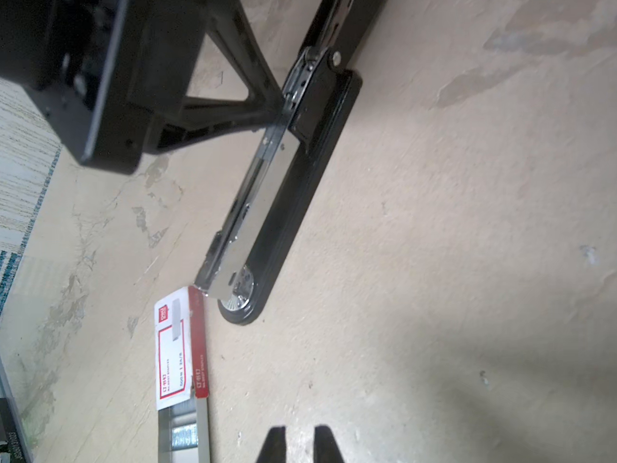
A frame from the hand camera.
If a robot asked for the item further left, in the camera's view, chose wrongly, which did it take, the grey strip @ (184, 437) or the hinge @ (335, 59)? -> the hinge
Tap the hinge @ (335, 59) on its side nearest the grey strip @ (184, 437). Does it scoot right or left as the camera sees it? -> right
